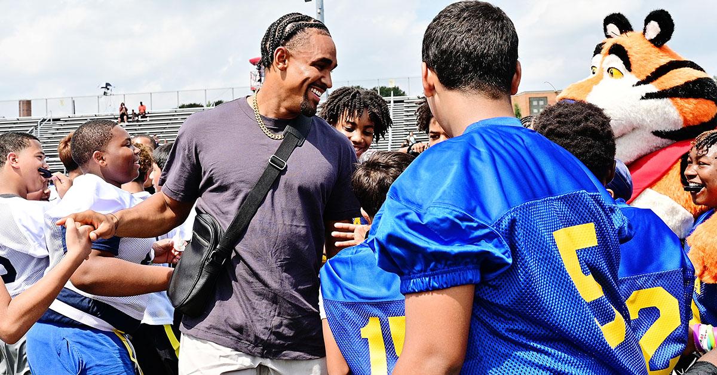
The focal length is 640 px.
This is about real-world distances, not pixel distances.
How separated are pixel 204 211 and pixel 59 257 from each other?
938 mm

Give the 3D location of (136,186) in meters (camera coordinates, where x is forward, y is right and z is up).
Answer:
(4.52, -1.57, 0.01)

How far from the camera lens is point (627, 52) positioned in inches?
160

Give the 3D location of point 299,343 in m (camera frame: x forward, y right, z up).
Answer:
(2.44, -0.23, -0.60)

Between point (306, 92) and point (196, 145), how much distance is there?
49 cm

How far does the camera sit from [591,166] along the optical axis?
2273 millimetres

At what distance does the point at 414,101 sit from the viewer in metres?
26.0

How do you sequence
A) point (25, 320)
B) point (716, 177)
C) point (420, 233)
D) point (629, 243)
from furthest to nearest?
point (716, 177), point (25, 320), point (629, 243), point (420, 233)

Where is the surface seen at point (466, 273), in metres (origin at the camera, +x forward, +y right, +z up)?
(1.18, 0.20, -0.16)

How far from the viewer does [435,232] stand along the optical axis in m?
1.19

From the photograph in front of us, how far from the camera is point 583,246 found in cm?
133

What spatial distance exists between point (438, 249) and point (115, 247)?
80.1 inches

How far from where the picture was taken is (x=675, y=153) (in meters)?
3.84

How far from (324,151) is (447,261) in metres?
1.46

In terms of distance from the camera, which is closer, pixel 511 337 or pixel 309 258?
pixel 511 337

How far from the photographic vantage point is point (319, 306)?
94.5 inches

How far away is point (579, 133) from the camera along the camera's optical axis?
90.0 inches

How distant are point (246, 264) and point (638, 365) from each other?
1446mm

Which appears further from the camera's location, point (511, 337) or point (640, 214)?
point (640, 214)

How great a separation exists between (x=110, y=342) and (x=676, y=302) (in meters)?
2.38

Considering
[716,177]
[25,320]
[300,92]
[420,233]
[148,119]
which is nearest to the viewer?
[420,233]

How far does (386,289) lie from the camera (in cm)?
178

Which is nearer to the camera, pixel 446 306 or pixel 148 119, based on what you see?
pixel 446 306
